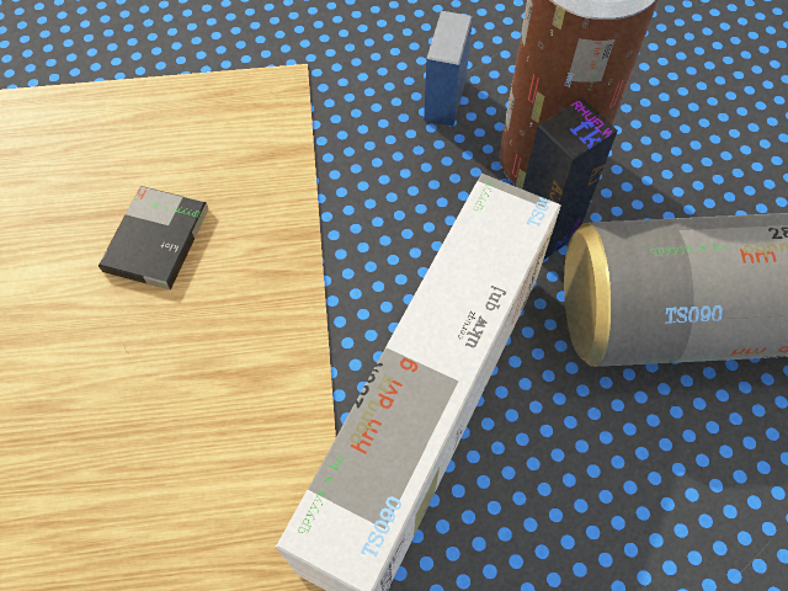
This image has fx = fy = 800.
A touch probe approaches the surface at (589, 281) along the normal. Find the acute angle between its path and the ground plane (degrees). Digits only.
1

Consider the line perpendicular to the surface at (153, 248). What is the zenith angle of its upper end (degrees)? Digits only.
0

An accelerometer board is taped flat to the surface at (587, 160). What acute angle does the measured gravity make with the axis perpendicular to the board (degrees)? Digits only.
90

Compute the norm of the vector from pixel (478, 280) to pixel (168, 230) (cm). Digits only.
17.5

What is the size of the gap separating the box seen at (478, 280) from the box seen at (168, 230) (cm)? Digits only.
12.6

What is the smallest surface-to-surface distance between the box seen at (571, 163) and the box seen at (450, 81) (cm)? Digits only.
7.4

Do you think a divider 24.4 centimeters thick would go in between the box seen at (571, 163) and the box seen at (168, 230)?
no

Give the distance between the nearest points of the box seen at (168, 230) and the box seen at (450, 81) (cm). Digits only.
13.1

